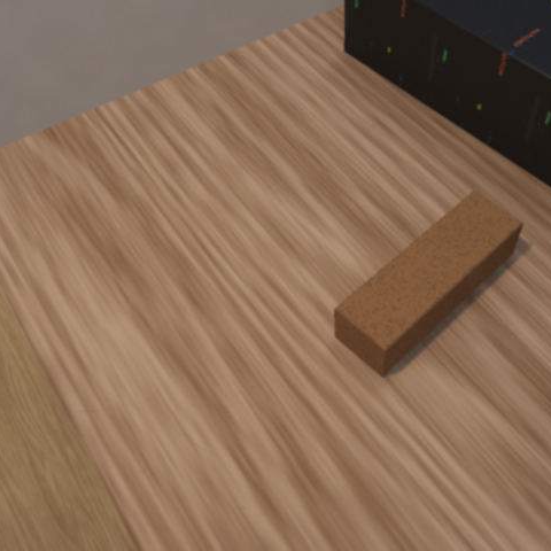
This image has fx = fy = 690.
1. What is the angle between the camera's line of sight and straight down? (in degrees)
36
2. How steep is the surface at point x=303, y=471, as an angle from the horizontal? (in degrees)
0
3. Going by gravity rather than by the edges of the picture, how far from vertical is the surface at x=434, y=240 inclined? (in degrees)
90
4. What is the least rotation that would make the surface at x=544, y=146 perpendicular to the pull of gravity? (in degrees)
90
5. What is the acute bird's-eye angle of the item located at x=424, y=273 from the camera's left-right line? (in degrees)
42
